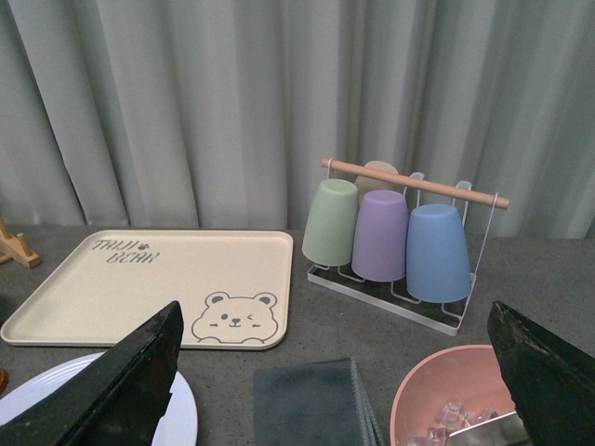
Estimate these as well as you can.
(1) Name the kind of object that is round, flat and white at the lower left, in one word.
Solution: Plate
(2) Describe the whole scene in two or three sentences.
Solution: A dark grey surface in front of a pale grey curtain holds a cream tray, a white plate, a folded dark cloth and a pink bowl with clear cubes and a metal utensil in it. Pastel cups stand upside down on a rack with a wooden bar along its top. Two dark gripper fingers reach in from the left and right.
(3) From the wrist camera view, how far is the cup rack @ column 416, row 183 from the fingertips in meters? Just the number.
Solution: 0.424
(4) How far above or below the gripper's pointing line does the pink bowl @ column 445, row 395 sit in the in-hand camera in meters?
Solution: down by 0.242
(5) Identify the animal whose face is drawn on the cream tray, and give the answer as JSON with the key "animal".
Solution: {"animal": "bear"}
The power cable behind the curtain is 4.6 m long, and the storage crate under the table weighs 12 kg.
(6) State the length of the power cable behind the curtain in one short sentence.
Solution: The power cable is 4.6 m long.
